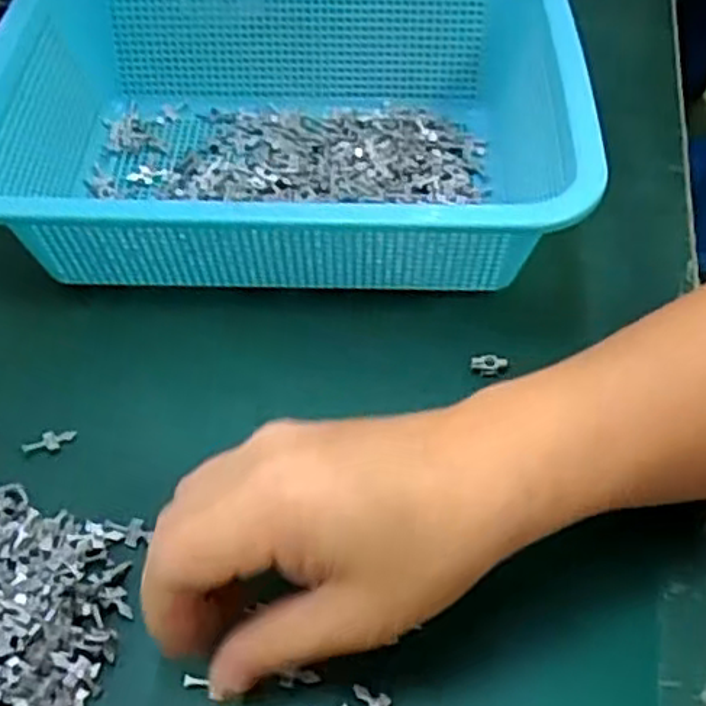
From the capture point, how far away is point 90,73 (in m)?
0.47

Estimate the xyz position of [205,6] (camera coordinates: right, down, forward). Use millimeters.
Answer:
(-78, -183, 456)

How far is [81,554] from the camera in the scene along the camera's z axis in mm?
311

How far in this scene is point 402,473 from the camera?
247 mm

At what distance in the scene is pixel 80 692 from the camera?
28.5 cm

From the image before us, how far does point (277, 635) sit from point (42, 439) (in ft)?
0.48

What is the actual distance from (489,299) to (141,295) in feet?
0.53

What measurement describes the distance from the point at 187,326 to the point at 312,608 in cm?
17.5

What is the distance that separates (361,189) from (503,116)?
10.0 cm

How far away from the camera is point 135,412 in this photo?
1.199ft

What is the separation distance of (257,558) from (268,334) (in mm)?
162

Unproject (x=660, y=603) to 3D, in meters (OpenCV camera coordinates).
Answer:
(0.112, 0.091, 0.310)

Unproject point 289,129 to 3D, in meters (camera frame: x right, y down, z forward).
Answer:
(-0.035, -0.121, 0.467)

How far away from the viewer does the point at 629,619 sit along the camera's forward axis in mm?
308

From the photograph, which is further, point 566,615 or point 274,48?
point 274,48

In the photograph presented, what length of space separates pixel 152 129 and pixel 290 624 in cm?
31.3

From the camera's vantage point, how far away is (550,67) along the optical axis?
44.5 centimetres

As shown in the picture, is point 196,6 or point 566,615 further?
point 196,6

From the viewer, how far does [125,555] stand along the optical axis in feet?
1.04

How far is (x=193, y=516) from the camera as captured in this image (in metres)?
0.25

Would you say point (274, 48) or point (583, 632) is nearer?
point (583, 632)

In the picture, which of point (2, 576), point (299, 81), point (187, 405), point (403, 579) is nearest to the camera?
point (403, 579)

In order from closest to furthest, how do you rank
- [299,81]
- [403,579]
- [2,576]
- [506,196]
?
[403,579]
[2,576]
[506,196]
[299,81]
